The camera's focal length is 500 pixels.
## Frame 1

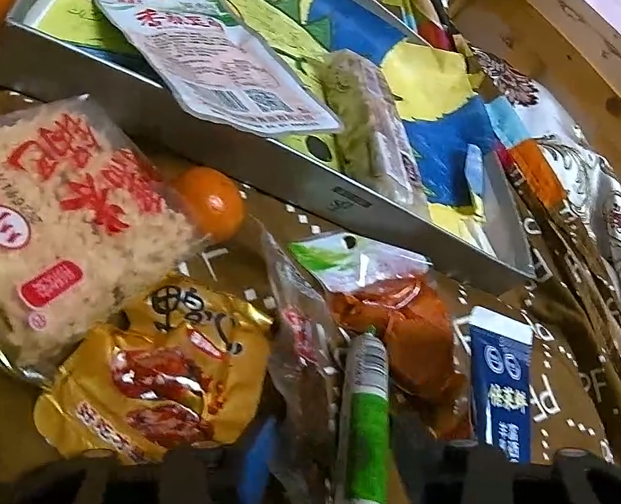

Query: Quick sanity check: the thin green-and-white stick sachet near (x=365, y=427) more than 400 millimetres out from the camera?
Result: no
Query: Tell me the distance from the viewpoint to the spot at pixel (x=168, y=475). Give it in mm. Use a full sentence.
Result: The camera sees the spot at pixel (x=168, y=475) at a depth of 82 millimetres.
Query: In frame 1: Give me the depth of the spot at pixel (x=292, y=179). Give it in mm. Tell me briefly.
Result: The spot at pixel (x=292, y=179) sits 239 millimetres from the camera.
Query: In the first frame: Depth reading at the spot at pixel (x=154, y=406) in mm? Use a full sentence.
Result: In camera coordinates, the spot at pixel (x=154, y=406) has a depth of 134 millimetres.
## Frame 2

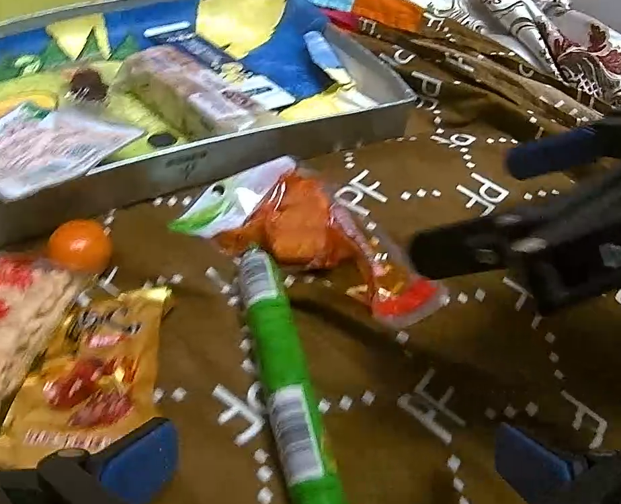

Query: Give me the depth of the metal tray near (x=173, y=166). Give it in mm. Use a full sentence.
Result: The metal tray near (x=173, y=166) lies at roughly 269 millimetres from the camera.
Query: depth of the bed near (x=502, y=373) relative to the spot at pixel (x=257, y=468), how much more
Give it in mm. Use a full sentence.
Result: Compared with the spot at pixel (x=257, y=468), the bed near (x=502, y=373) is farther from the lens by 35 millimetres.
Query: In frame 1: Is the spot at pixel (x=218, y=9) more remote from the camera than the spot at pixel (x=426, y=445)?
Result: yes
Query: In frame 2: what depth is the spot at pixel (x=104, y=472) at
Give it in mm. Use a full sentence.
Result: The picture puts the spot at pixel (x=104, y=472) at a depth of 100 millimetres.
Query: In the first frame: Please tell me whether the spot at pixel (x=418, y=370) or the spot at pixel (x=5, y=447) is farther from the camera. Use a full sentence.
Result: Of the spot at pixel (x=418, y=370) and the spot at pixel (x=5, y=447), the more remote from the camera is the spot at pixel (x=418, y=370).
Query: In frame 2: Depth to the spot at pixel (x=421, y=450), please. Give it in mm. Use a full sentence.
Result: The camera sees the spot at pixel (x=421, y=450) at a depth of 169 millimetres.
